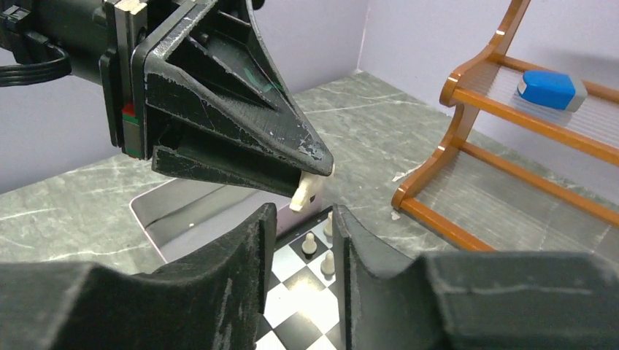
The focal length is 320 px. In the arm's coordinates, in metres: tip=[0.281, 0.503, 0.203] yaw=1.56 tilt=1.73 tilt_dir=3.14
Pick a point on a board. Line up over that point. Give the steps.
Board: pixel (299, 322)
Spot straight below the gripper: (303, 213)
Error right in the picture ≈ 0.000 m
Error up in the picture ≈ 0.027 m (as if seen from straight overhead; perspective puts the point's pixel below the landing spot)
Picture right, in the arm's axes = (cos(yaw), sin(yaw)) = (cos(1.56), sin(1.56)) = (0.011, 1.000)
Picture up, in the arm's axes = (-sin(yaw), cos(yaw)) = (-1.000, 0.011)
Move = error right * picture right + error up * picture up = 0.000 * (0.011, 1.000) + 0.027 * (-1.000, 0.011) = (-0.027, 0.000) m
New position = tip + move = (0.281, 0.503) + (-0.027, 0.000) = (0.254, 0.503) m
Distance to move = sqrt((-0.027)^2 + 0.000^2) = 0.027 m
Lined up to begin with (within 0.02 m)? 0.027 >= 0.02, so no
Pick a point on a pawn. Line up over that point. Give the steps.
Pawn: pixel (308, 247)
Spot straight below the gripper: (303, 213)
Error right in the picture ≈ 0.006 m
Error up in the picture ≈ 0.103 m (as if seen from straight overhead; perspective puts the point's pixel below the landing spot)
Picture right, in the arm's axes = (cos(yaw), sin(yaw)) = (cos(1.56), sin(1.56)) = (0.011, 1.000)
Picture up, in the arm's axes = (-sin(yaw), cos(yaw)) = (-1.000, 0.011)
Move = error right * picture right + error up * picture up = 0.006 * (0.011, 1.000) + 0.103 * (-1.000, 0.011) = (-0.103, 0.007) m
New position = tip + move = (0.281, 0.503) + (-0.103, 0.007) = (0.178, 0.510) m
Distance to move = sqrt((-0.103)^2 + 0.007^2) = 0.103 m
Lined up to begin with (within 0.02 m)? 0.103 >= 0.02, so no
